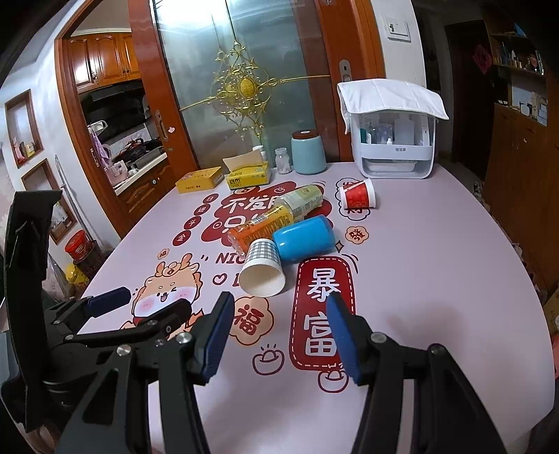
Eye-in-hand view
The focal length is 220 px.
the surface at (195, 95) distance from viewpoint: 65.5 cm
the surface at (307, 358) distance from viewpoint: 25.5 cm
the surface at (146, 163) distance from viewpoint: 151.3 cm
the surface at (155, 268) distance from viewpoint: 45.9 cm
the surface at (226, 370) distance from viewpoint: 25.6 cm
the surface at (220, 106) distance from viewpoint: 68.8 cm
